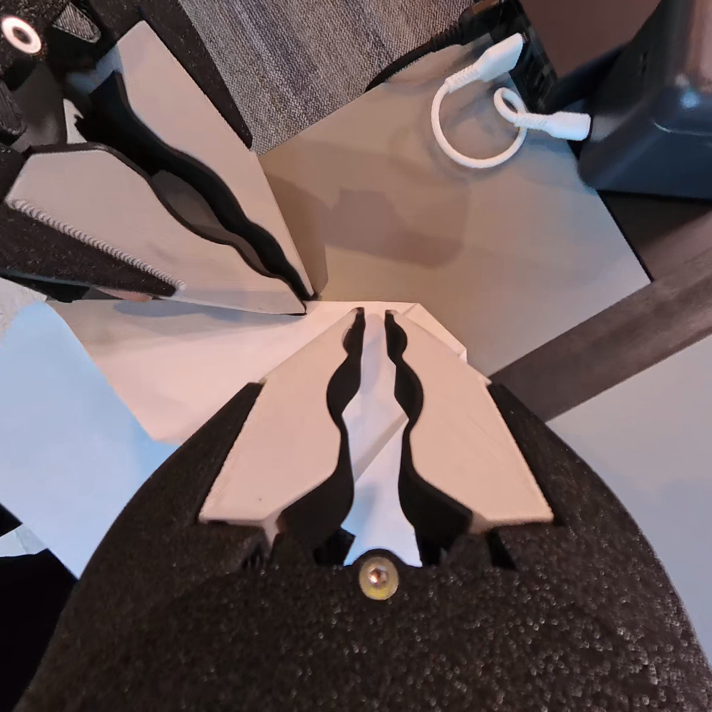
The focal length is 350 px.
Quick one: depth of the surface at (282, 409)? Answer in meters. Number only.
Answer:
0.089
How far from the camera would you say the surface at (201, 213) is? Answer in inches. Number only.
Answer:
5.7
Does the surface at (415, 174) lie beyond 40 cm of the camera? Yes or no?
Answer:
no
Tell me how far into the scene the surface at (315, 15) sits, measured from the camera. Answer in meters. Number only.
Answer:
0.870
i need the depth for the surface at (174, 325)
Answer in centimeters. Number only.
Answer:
17.8
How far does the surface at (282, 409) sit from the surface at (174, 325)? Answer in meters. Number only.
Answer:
0.116
